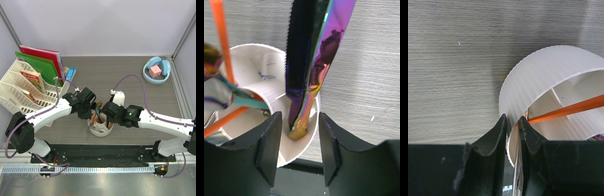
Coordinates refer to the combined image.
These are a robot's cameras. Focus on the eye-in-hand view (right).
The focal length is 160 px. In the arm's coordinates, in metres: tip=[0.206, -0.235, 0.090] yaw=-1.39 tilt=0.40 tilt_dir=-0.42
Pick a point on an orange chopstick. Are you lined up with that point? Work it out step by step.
Orange chopstick: at (590, 103)
Going straight down, the gripper lands at: (513, 118)
Offset right in the picture ≈ 0.044 m
Offset up in the picture ≈ 0.035 m
Picture right, in the arm's axes = (cos(yaw), sin(yaw)) = (cos(-1.39), sin(-1.39)) = (0.180, -0.984)
Picture up, in the arm's axes = (-sin(yaw), cos(yaw)) = (0.984, 0.180)
Move = offset right × picture right + offset up × picture up = 0.044 × (0.180, -0.984) + 0.035 × (0.984, 0.180) = (0.042, -0.037) m
New position = tip + move = (0.206, -0.235) + (0.042, -0.037) = (0.248, -0.272) m
Distance to move = √(0.042² + (-0.037)²) = 0.056 m
Lined up (within 0.02 m)? 0.056 ≥ 0.02, so no
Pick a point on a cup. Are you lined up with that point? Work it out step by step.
Cup: at (548, 74)
Going straight down, the gripper lands at: (513, 118)
Offset right in the picture ≈ 0.029 m
Offset up in the picture ≈ 0.042 m
Picture right, in the arm's axes = (cos(yaw), sin(yaw)) = (cos(-1.39), sin(-1.39)) = (0.180, -0.984)
Picture up, in the arm's axes = (-sin(yaw), cos(yaw)) = (0.984, 0.180)
Move = offset right × picture right + offset up × picture up = 0.029 × (0.180, -0.984) + 0.042 × (0.984, 0.180) = (0.047, -0.021) m
New position = tip + move = (0.206, -0.235) + (0.047, -0.021) = (0.253, -0.256) m
Distance to move = √(0.047² + (-0.021)²) = 0.051 m
Lined up (within 0.02 m)? 0.051 ≥ 0.02, so no
